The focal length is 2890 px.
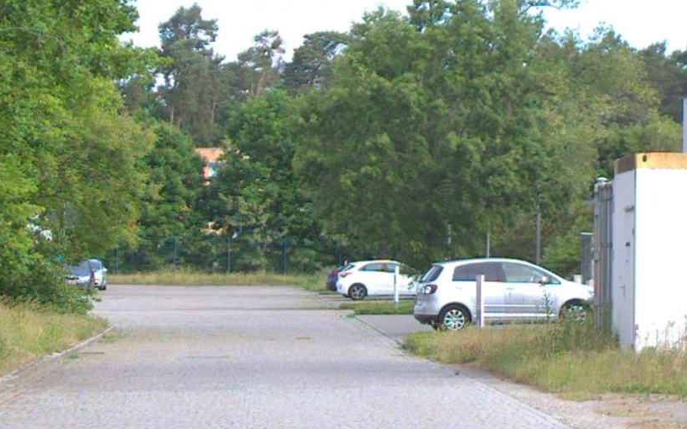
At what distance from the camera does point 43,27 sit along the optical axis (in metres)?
35.7

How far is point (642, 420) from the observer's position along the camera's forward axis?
26.7 meters

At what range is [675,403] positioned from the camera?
29.9 meters

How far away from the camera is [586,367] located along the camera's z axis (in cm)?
3398

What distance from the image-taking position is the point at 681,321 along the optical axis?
36.0m
